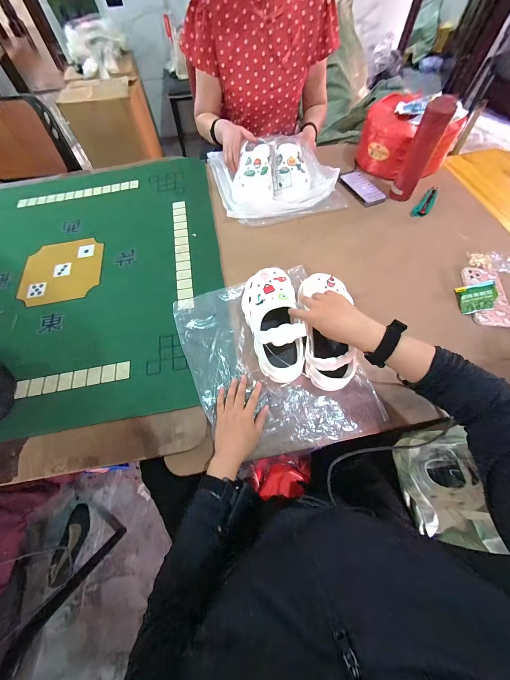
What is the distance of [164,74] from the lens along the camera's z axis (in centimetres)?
161.7

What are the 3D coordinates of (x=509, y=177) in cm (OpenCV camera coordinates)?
(79.5, -50.7, 76.7)

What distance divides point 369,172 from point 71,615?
5.660 ft

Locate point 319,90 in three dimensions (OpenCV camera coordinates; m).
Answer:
(0.214, -0.835, 0.822)

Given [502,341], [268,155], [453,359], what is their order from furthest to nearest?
1. [268,155]
2. [502,341]
3. [453,359]

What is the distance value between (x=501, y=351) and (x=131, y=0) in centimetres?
248.2

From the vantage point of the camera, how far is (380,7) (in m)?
1.503

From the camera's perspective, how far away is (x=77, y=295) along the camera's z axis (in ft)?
1.988

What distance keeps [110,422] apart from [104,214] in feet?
2.011

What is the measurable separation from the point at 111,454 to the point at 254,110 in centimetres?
105.2

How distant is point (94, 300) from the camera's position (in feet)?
1.973

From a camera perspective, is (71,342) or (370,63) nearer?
(71,342)

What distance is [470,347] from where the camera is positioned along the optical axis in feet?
1.773

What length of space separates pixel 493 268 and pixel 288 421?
614mm

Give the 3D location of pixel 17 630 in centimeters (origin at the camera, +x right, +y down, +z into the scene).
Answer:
(-54.4, 66.5, 56.3)

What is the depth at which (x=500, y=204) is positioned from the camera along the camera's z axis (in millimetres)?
721

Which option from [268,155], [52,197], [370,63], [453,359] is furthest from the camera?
[370,63]

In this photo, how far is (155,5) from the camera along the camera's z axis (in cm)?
144.6

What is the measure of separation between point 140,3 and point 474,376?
246.1 centimetres

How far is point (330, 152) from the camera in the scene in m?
0.867

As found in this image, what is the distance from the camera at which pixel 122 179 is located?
2.628 feet

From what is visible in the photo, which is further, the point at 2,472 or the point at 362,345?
the point at 2,472

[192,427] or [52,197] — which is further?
[52,197]
